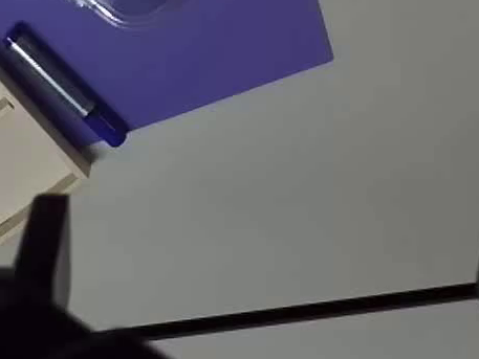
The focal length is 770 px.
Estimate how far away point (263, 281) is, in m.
0.71
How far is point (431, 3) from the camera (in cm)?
60.5
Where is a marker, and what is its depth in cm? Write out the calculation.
Location: (31, 54)
Edge pixels: (9, 31), (122, 143)
Span in the image = √((122 - 9)² + (143 - 31)²) = 159 px
Physical span ≈ 12.9 cm
Depth = focal length · physical span / span in the image = 770 · 12.9 / 159 = 62.5 cm
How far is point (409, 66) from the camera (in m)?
0.63
